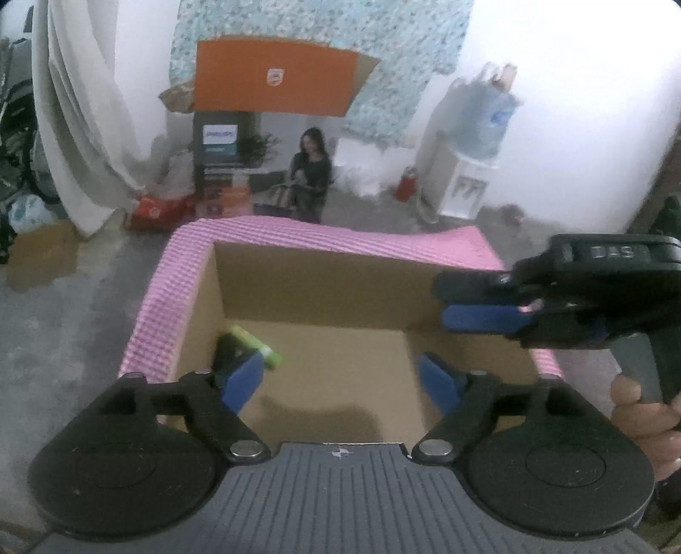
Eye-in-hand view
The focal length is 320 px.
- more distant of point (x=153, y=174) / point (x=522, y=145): Point (x=522, y=145).
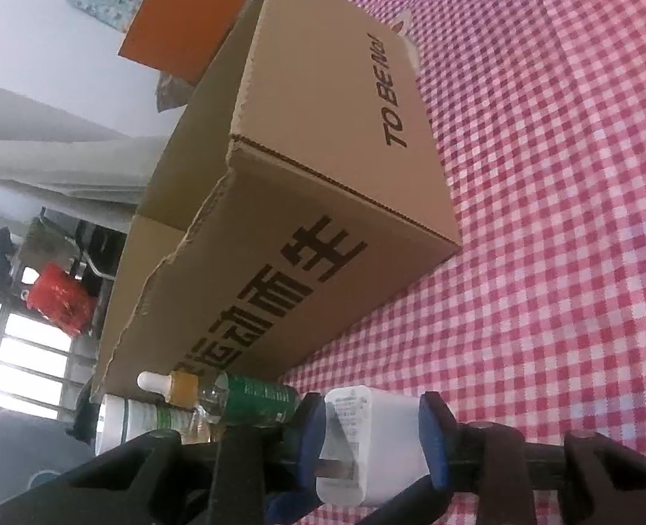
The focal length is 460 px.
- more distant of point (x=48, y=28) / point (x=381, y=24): Point (x=48, y=28).
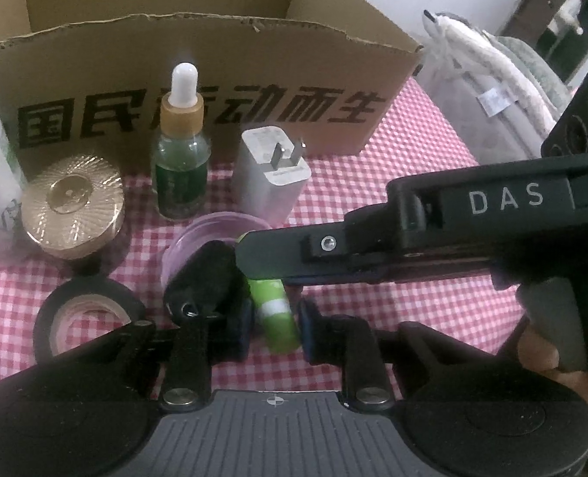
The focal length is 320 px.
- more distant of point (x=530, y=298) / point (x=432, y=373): Point (x=530, y=298).
